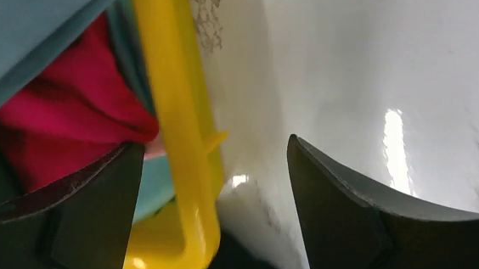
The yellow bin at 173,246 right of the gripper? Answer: no
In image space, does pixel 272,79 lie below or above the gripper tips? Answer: above
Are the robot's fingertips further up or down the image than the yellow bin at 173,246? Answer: up
